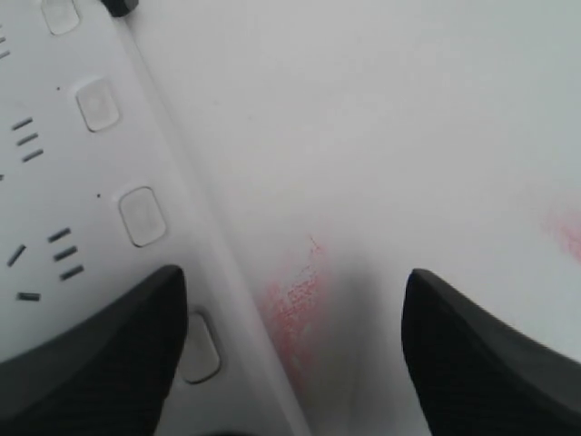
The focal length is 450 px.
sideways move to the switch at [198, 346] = 1.1 in left.
